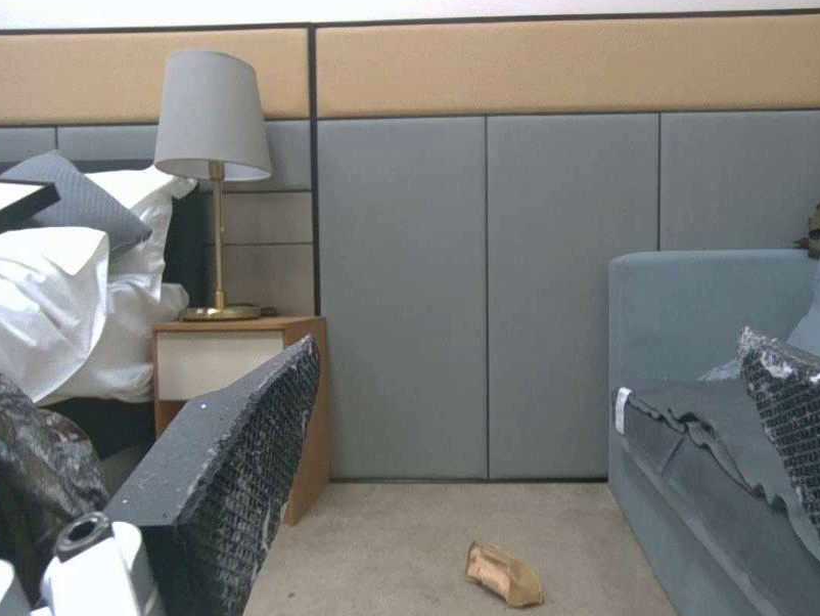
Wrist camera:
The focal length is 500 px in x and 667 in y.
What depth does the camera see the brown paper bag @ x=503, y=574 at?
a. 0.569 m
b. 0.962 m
b
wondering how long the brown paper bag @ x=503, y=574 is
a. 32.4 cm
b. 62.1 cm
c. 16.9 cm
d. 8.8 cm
c
